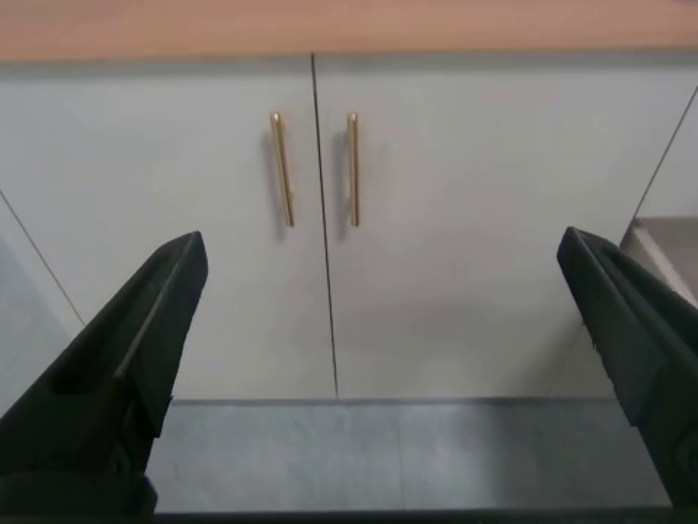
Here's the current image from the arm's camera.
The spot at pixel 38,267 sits sixty-seven centimetres from the camera.
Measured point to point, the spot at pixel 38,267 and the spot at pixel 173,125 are thirty-three centimetres apart.
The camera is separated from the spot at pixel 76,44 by forty-five centimetres.
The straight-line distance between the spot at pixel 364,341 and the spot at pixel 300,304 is fourteen centimetres.
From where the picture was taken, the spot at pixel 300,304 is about seventy-four centimetres away.
